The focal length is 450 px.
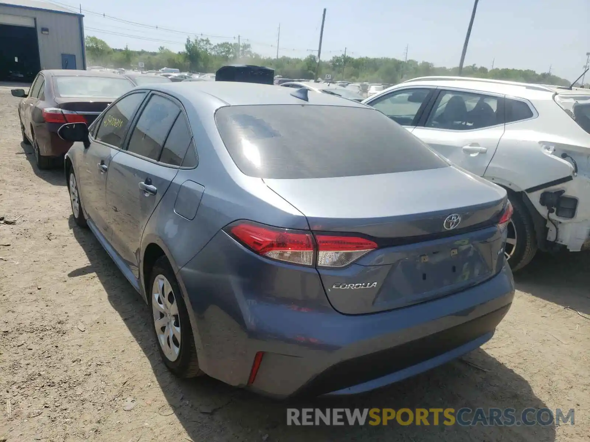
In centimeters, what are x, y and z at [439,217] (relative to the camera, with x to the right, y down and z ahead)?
(64, -1, 197)

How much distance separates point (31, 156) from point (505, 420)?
8.59 m

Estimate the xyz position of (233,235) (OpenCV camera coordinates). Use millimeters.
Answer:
(-267, 65, 1934)

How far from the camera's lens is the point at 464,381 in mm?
2691

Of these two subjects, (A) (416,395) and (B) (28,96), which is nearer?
(A) (416,395)

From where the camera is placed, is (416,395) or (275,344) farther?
(416,395)

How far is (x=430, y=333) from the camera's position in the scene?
2008 millimetres

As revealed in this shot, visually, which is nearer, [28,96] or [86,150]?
[86,150]

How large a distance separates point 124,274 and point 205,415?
1.30 metres

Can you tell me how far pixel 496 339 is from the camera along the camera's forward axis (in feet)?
10.4

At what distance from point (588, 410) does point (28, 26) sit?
3377 cm

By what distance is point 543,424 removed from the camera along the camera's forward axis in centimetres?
239

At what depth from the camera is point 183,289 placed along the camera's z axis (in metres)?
2.18

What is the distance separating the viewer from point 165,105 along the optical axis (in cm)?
291

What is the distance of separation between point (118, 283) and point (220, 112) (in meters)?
1.94

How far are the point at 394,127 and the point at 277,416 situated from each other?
6.32 ft

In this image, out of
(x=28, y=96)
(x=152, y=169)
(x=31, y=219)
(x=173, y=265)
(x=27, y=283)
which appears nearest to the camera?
(x=173, y=265)

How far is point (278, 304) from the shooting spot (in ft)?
6.01

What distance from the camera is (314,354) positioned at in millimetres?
1806

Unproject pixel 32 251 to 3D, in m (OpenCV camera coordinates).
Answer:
(-2.46, 0.29, 4.19)

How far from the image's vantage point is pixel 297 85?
55.1ft

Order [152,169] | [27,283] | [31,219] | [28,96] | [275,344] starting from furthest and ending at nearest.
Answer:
[28,96] > [31,219] > [27,283] > [152,169] > [275,344]

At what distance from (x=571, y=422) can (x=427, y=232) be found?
1.45 m
